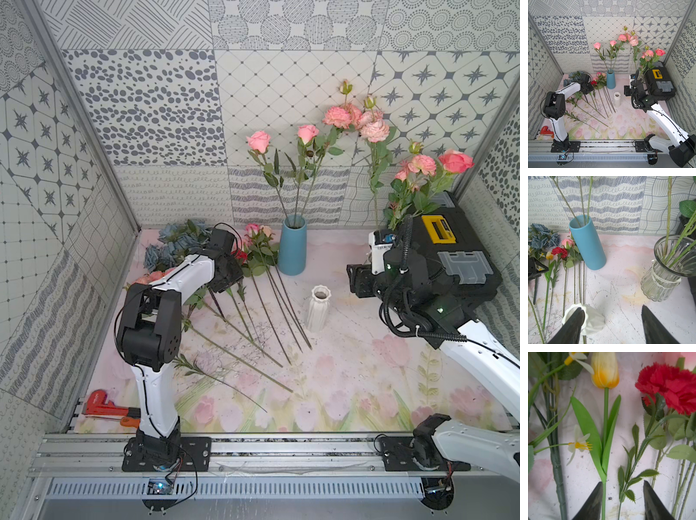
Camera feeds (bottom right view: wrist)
Lateral offset direction of the red carnation at 671,386 relative to the TCP: left or right?
right
How far is the red carnation at 671,386 beyond where the jaws currently end, along the gripper axis?
3.3cm
How far do you have to raise or lower the gripper, in its own frame, to point straight at the red carnation at 671,386?
up by 8.5cm
